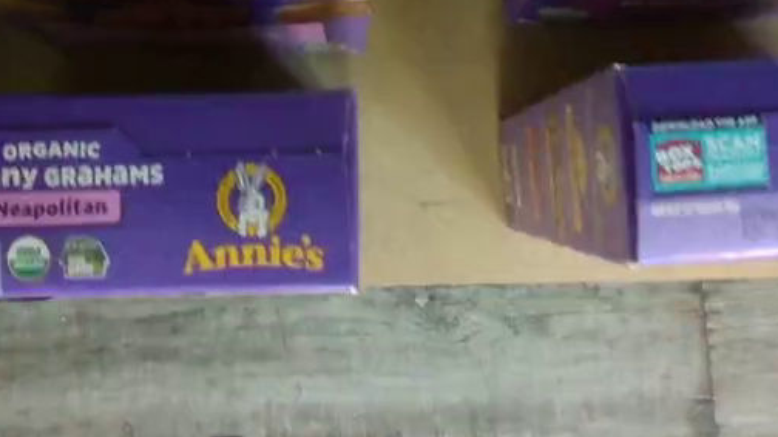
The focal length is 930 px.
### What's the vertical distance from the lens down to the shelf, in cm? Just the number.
40.9

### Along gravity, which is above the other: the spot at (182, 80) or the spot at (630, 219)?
spot at (630, 219)

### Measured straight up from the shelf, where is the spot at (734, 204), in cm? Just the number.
20.3

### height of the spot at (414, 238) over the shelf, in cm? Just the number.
0.0

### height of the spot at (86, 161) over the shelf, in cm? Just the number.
20.1

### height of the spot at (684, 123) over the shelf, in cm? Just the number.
20.4

